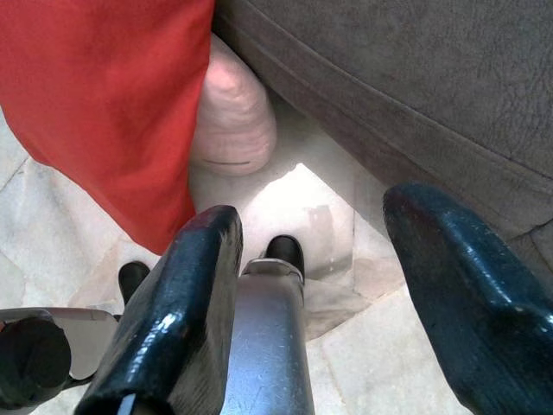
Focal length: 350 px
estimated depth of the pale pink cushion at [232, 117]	39 centimeters
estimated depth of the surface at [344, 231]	63 centimeters
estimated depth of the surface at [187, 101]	33 centimeters
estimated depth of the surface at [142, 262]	67 centimeters
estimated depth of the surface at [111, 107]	30 centimeters
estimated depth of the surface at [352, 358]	63 centimeters
